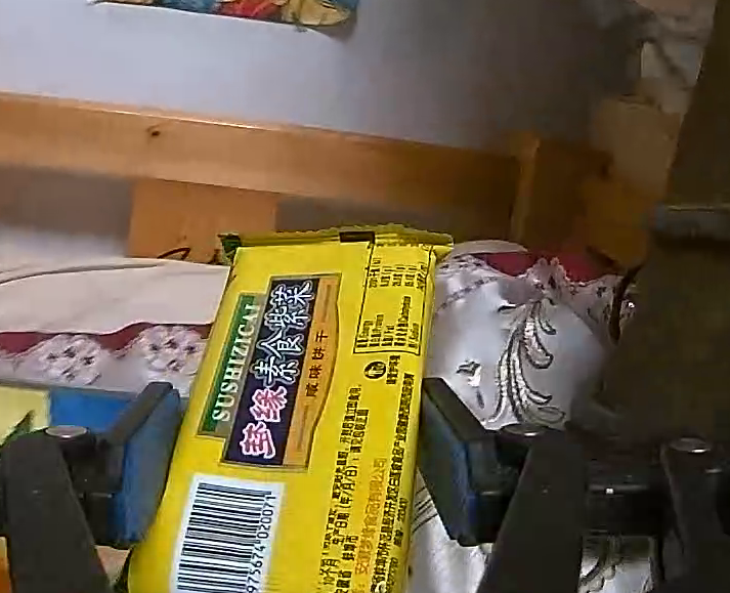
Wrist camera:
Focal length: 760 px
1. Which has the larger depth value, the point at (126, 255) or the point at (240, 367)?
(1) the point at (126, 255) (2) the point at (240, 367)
1
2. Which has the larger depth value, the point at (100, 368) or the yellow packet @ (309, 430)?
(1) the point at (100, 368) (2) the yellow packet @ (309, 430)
1
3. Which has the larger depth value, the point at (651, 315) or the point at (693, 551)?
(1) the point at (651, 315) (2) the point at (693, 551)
1
